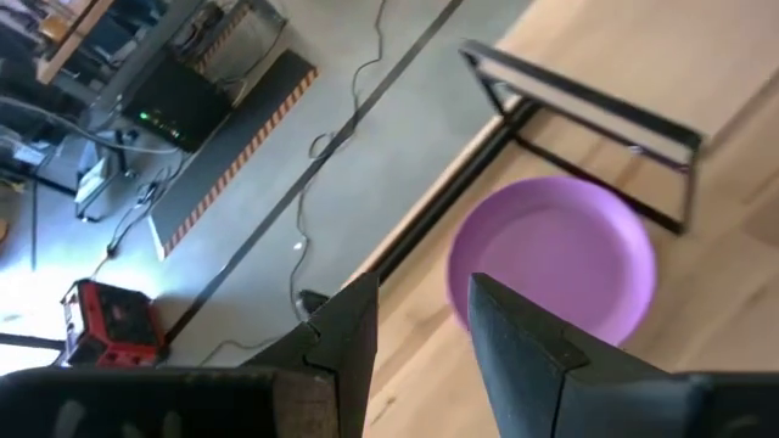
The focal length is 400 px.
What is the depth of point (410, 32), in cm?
207.9
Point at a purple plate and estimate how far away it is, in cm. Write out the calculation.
Position in the image: (553, 235)
Opposite edges: (453, 244), (654, 269)
Span in pixels = √((654 - 453)² + (269 - 244)²) = 203 px
True span ≈ 19.3 cm
Distance from the camera = focal length · true span / span in pixels = 400 · 19.3 / 203 = 38.0 cm
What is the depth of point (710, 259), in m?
0.344
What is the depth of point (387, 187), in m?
1.739
